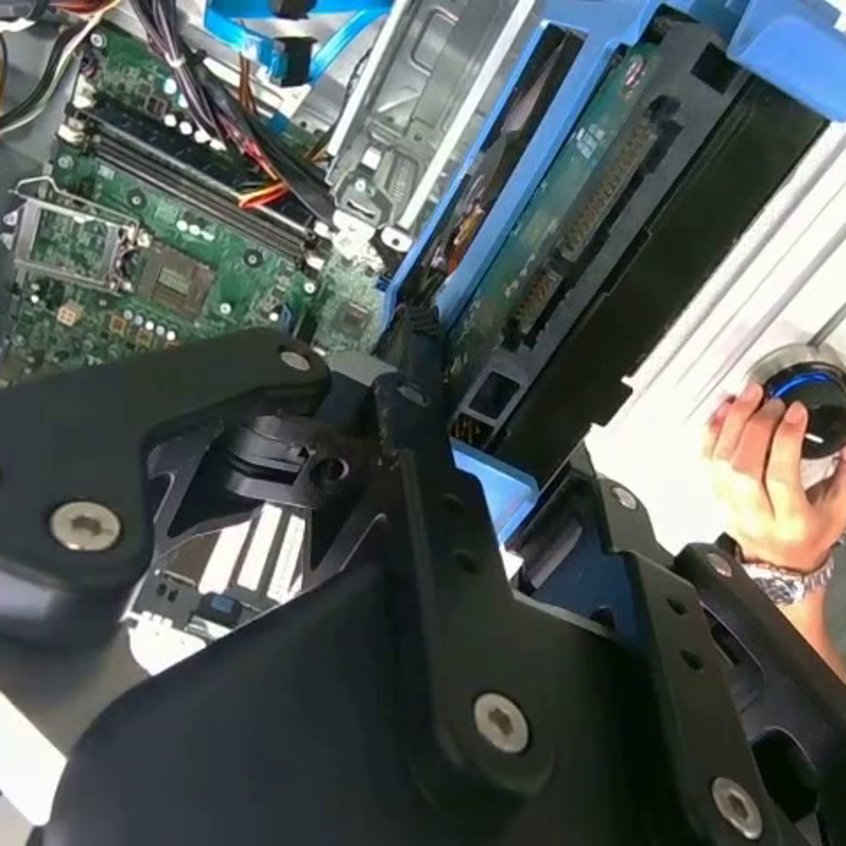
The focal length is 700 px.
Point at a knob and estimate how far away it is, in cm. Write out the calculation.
Pixel: (806, 374)
Opposite edges: (783, 347), (845, 443)
Size in the image = √((845 − 783)² + (443 − 347)²) = 114 px
Actual size ≈ 7.4 cm
Depth = focal length × actual size ÷ size in the image = 700 × 7.4 ÷ 114 = 45.4 cm
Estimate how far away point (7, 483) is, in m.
0.065
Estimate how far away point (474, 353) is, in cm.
13.0
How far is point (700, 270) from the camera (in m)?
0.108
